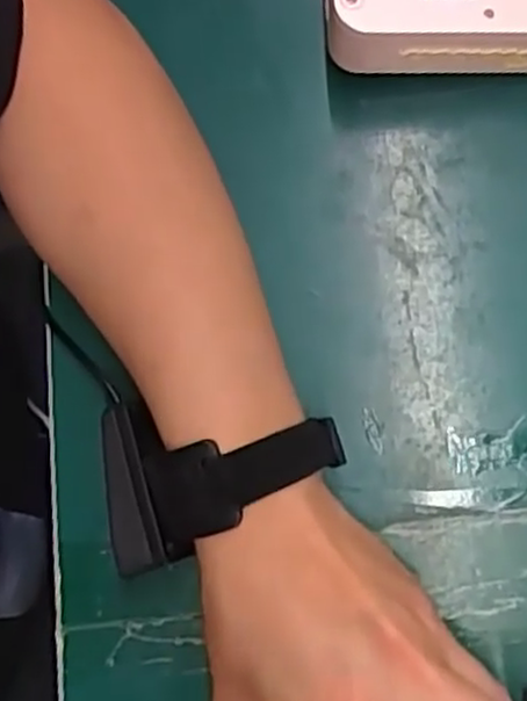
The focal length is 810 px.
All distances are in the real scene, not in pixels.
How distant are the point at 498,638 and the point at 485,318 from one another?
14.2 centimetres

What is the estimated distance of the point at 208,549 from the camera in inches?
12.50

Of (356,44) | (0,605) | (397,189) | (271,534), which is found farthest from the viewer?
(0,605)

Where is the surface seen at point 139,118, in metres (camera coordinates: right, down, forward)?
(-0.049, -0.093, 0.323)

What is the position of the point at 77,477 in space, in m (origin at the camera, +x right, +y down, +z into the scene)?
(-0.084, 0.057, 0.388)

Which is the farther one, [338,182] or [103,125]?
[338,182]

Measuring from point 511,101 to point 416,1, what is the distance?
0.078 meters

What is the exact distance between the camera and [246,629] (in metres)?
0.309

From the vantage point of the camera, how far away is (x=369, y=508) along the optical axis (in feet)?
1.221

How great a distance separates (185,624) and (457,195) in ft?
0.766

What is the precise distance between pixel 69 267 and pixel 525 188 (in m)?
0.213

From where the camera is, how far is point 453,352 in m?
0.374

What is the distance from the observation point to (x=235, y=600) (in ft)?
1.021

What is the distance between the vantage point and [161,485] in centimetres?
34.8

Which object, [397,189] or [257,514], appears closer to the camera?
[257,514]

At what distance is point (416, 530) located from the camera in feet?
1.210

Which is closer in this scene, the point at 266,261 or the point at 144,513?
the point at 144,513

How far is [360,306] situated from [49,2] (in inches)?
7.32

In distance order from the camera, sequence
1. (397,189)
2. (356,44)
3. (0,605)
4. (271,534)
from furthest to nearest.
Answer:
(0,605), (397,189), (356,44), (271,534)

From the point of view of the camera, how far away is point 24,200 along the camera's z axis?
1.095 feet

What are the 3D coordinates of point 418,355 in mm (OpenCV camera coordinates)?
(73, 2, 376)

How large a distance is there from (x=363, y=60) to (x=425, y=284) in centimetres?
10.8

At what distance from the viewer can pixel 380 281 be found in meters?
0.381
